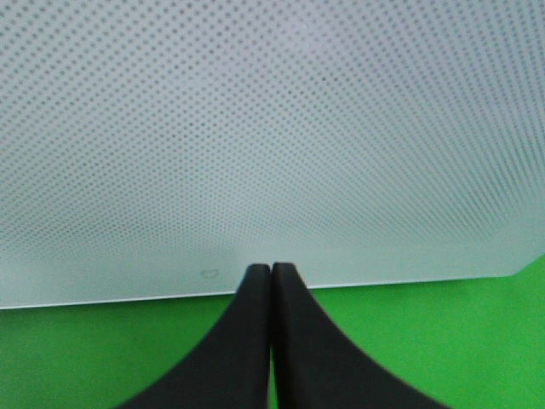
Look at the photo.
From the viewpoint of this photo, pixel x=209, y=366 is 7.0 cm away.
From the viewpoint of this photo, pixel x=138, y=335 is 22.2 cm away.
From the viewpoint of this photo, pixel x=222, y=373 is 6.7 cm away.
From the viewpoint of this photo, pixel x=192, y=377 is 6.6 cm away.
